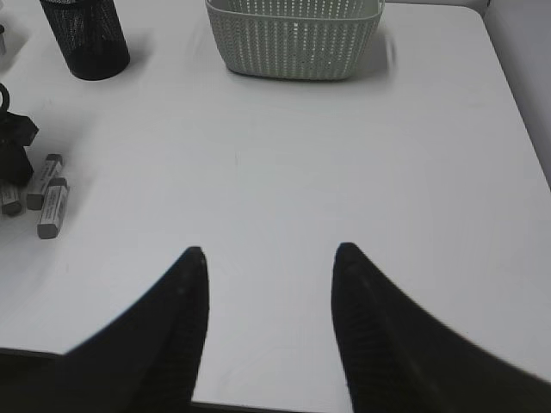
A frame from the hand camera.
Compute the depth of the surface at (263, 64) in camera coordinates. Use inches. Approximately 20 in
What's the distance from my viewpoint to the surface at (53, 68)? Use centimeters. Approximately 54 cm
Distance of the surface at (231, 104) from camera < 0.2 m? No
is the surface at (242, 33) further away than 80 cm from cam No
